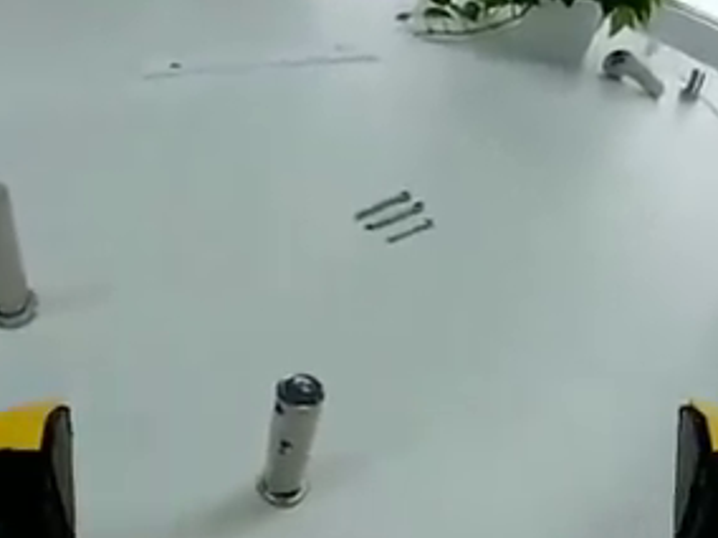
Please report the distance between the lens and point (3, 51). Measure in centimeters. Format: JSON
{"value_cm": 42.5}

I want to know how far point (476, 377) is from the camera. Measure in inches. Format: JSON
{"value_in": 9.8}

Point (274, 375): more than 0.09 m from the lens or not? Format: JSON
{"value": true}

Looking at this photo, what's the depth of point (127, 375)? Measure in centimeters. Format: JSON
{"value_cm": 20.7}

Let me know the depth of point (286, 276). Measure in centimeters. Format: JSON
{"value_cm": 27.8}

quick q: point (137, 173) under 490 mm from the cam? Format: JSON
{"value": true}

